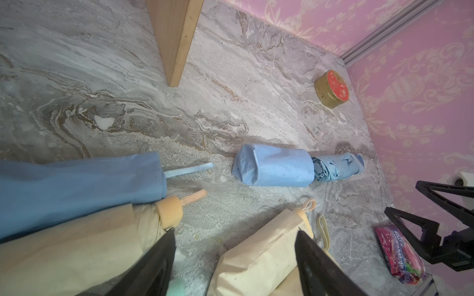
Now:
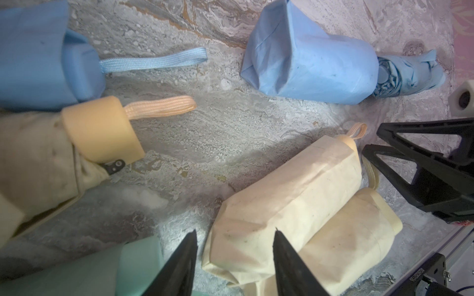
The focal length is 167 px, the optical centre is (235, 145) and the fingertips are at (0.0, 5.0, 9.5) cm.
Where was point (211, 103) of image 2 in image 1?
[214, 190]
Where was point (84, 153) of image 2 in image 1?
[163, 224]
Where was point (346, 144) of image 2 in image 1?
[299, 215]
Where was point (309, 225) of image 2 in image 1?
[275, 272]
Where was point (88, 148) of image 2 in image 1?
[165, 221]
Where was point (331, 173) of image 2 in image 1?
[288, 235]
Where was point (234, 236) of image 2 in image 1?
[228, 275]
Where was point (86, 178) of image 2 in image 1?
[159, 237]
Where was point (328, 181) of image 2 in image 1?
[286, 240]
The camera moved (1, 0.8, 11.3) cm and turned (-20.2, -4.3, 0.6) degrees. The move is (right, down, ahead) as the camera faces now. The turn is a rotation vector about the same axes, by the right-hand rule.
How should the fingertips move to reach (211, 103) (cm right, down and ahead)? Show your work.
Match in image 1: (214, 190)
Lens distortion: small, but non-square pixels can throw off triangulation
Estimated depth ≈ 15.2 cm
Right of the camera ≈ -2.2 cm
Down from the camera ≈ -3.6 cm
Offset = (right, down, depth) − fingertips = (-2.2, -3.6, 15.2) − (0.0, 5.0, 9.5) = (-2.2, -8.6, 5.7) cm
Between the fingers? no
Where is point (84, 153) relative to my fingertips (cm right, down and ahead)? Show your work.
Match in image 1: (163, 224)
Lens distortion: small
With the camera's turn undone = (163, 224) rotated by (20.2, 4.3, -0.6) degrees = (184, 159)
Disparity in x = 184 − 84 = 100 px
Pixels from centre = 184 − 235 = -51 px
Depth = (focal length × move right − pixels from centre × move ahead) ÷ disparity = (167 × 1 − (-51) × 11.3) ÷ 100 = (167 − (-576.3)) ÷ 100 = 743.3 ÷ 100 = 7.4 cm
Right of the camera = (x − centre x) × depth ÷ focal length = (84 − 235) × 7.4 ÷ 167 = -6.7 cm
Down from the camera = (y − centre y) × depth ÷ focal length = (153 − 145) × 7.4 ÷ 167 = 0.4 cm
Offset = (right, down, depth) − fingertips = (-6.7, 0.4, 7.4) − (0.0, 5.0, 9.5) = (-6.7, -4.6, -2.1) cm
Between the fingers? no
